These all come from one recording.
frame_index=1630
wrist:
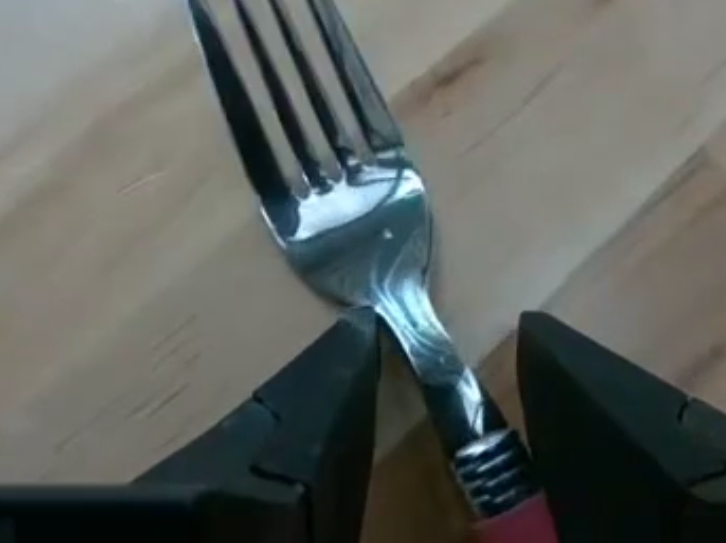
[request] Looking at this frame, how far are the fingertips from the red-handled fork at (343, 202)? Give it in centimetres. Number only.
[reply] 2.9
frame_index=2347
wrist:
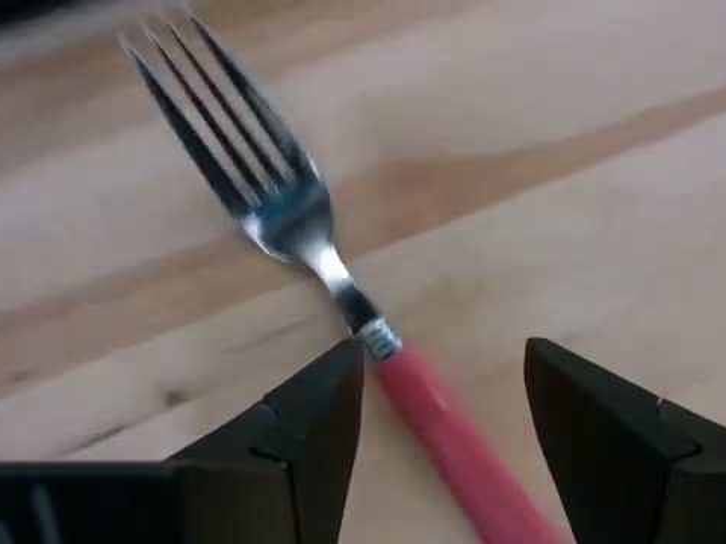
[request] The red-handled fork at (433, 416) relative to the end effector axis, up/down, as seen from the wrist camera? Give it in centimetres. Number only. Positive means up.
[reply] -2.8
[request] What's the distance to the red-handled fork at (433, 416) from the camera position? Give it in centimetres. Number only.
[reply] 13.6
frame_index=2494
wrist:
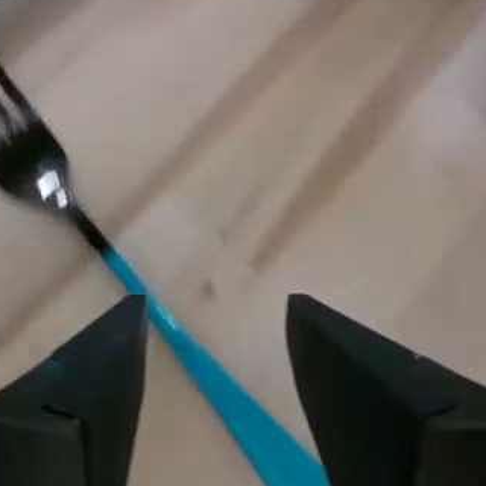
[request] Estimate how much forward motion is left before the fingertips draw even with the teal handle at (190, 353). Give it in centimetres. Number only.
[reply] 3.4
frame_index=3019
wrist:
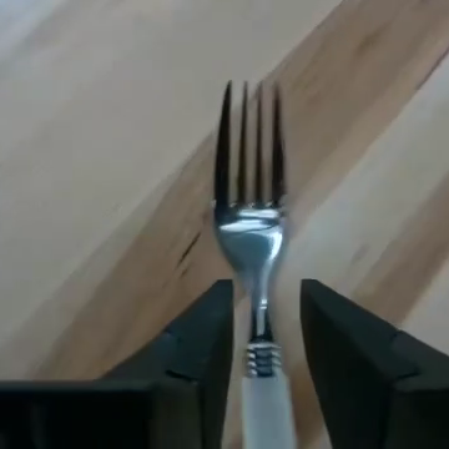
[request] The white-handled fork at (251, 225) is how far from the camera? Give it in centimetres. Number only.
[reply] 12.7
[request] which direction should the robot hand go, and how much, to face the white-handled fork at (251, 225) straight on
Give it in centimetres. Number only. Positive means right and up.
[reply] -0.5, +1.3
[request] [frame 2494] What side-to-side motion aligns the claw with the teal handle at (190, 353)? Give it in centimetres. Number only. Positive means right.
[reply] -0.6
